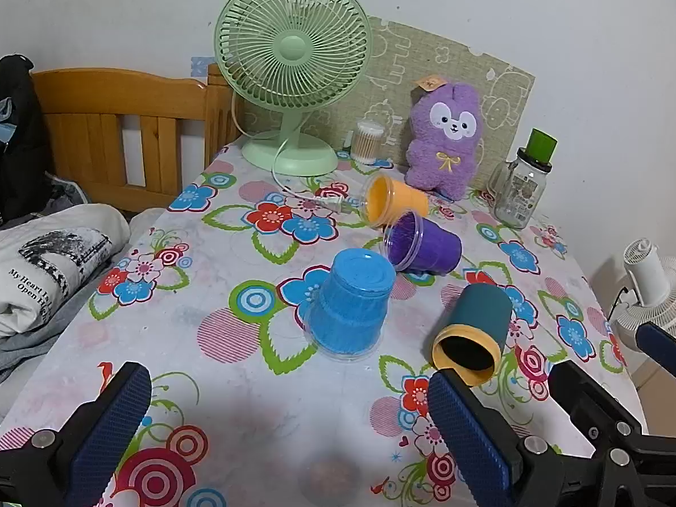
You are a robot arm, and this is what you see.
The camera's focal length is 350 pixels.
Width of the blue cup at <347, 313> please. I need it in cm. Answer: 5.9cm
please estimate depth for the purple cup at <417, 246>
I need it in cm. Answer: It's roughly 35.7cm from the lens.
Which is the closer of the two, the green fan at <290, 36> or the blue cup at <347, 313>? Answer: The blue cup, by the look of it.
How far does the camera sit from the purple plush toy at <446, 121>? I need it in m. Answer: That's 0.532m.
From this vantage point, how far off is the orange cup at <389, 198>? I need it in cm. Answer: Roughly 42.6cm from the viewpoint.
